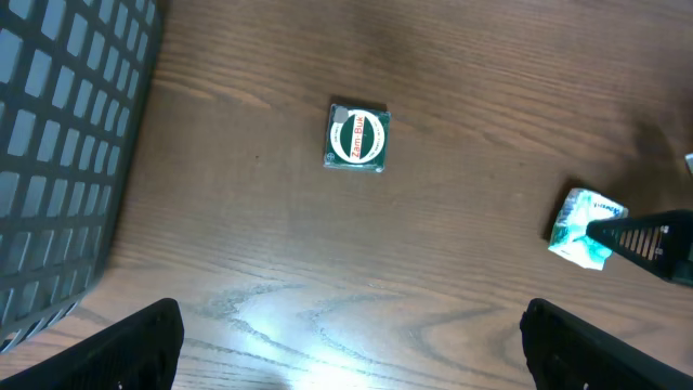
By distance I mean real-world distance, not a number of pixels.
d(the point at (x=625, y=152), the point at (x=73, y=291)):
590 millimeters
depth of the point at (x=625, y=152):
416 millimeters
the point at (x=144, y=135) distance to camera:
366 millimeters
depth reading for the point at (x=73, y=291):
291 millimeters
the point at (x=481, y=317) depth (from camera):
386 millimeters
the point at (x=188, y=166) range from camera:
368 millimeters
